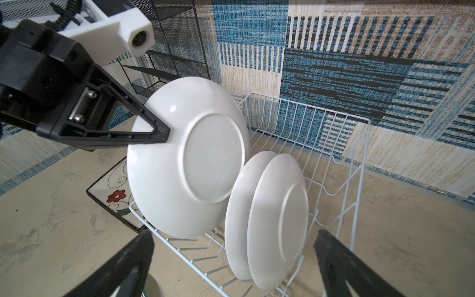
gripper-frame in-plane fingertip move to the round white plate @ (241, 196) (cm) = 0.7 right and 6.6 down
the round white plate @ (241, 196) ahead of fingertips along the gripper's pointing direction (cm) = 10.9
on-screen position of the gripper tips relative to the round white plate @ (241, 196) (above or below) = below
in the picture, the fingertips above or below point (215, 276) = above
